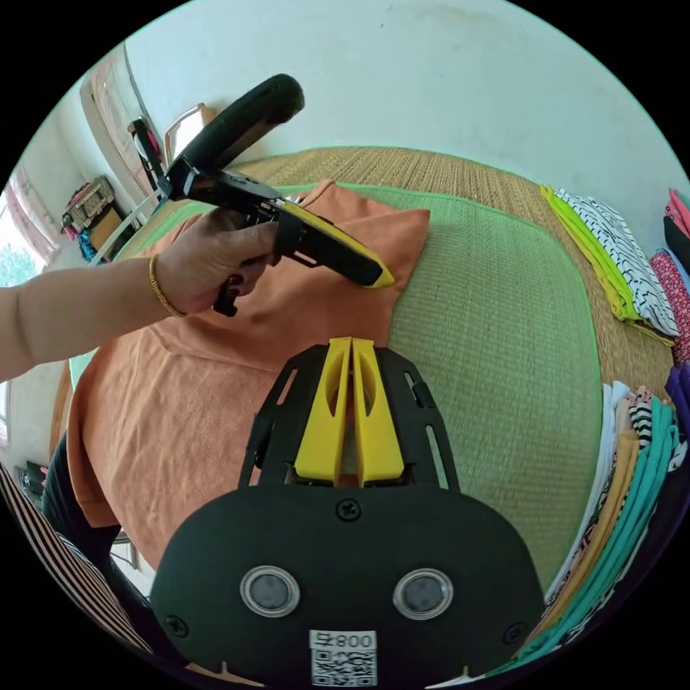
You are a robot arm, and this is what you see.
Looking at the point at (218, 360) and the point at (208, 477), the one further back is the point at (218, 360).
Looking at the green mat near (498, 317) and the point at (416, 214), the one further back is the point at (416, 214).
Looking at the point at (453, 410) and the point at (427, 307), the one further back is the point at (427, 307).
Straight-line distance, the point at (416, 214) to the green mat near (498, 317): 0.176 meters.
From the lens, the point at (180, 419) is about 0.198 meters away.
